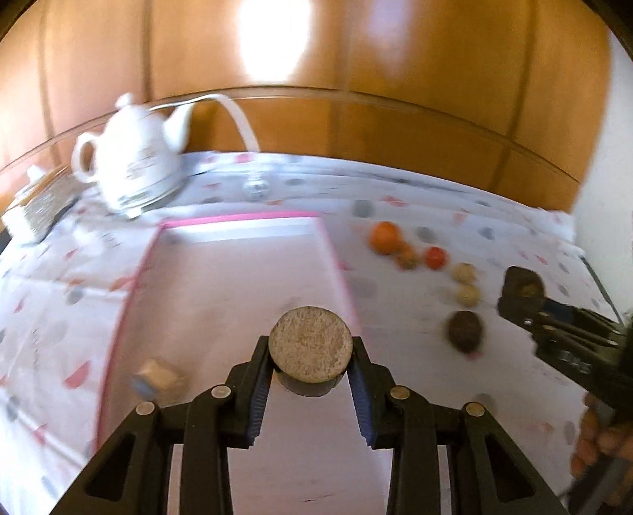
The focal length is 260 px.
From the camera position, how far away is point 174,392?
0.128 meters

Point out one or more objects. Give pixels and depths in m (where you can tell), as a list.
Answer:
- tissue box (40, 205)
- carrot (407, 257): 0.286 m
- pink-rimmed white tray (283, 270): 0.257 m
- tomato (435, 257): 0.289 m
- white electric kettle (139, 164): 0.292 m

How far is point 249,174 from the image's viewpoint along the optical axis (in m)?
0.434

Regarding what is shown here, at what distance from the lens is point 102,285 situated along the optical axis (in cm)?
21.9

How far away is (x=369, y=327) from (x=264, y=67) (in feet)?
1.456

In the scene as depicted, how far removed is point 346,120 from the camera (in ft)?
1.403

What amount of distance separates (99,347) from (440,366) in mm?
314

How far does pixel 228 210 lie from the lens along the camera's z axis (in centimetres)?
31.9

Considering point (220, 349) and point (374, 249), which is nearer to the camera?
point (220, 349)

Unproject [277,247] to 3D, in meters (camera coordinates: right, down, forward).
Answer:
(-0.043, -0.011, 0.282)

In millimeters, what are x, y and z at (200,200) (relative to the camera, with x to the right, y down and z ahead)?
(-180, -91, 363)

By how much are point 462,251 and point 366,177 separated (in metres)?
0.223

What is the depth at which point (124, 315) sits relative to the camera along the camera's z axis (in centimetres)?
16.3

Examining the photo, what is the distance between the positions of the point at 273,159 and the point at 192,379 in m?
0.384

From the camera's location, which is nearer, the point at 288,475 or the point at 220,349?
the point at 288,475

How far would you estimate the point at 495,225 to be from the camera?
0.373m

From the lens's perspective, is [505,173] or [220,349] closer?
[220,349]

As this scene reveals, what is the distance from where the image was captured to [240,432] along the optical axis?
58 mm
